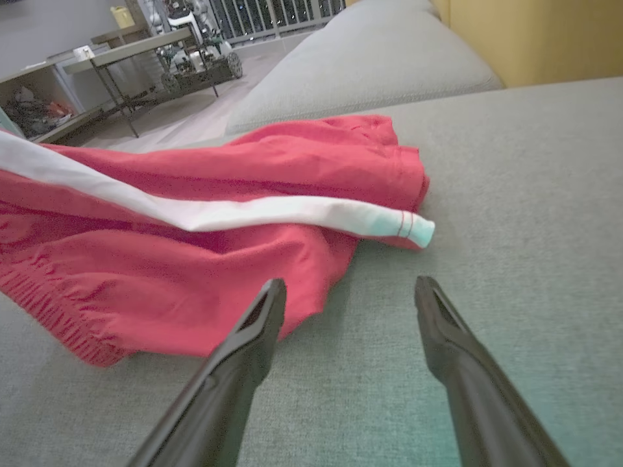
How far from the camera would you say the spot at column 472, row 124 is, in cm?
29.7

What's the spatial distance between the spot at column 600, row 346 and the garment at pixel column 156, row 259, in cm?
22.2

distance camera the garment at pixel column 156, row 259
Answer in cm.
18.0

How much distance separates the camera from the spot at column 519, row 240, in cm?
17.5

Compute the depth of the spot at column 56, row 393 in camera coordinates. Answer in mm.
194

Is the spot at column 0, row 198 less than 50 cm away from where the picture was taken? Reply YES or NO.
YES

